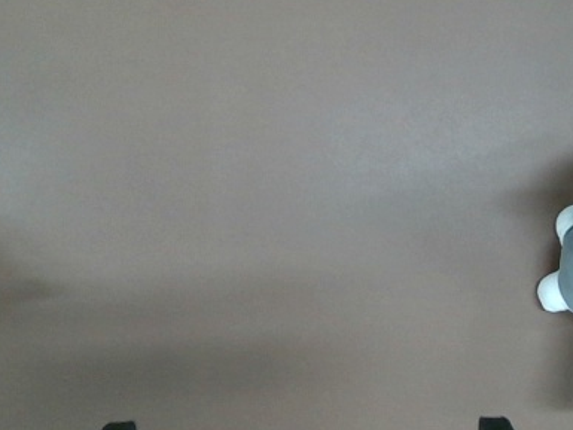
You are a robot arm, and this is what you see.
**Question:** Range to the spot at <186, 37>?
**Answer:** 60.5 centimetres

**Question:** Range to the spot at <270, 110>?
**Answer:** 59.9 centimetres

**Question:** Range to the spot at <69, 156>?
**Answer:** 61.9 centimetres

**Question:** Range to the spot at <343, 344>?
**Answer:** 60.0 centimetres

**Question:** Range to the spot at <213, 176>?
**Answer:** 60.6 centimetres

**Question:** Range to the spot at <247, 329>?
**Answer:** 60.8 centimetres

